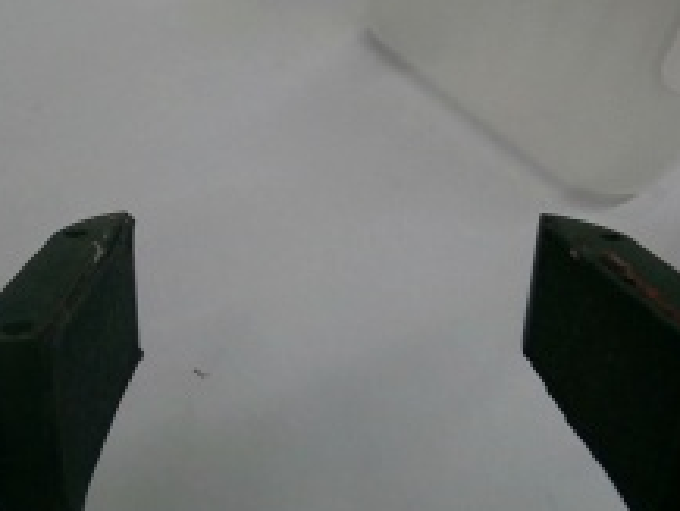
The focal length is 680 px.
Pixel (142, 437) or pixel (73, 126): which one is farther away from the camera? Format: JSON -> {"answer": "pixel (73, 126)"}
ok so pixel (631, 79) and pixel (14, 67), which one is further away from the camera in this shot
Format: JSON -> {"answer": "pixel (14, 67)"}
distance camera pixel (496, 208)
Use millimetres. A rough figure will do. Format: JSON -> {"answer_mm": 232}
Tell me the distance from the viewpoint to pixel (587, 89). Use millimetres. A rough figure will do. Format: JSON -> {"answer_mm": 215}
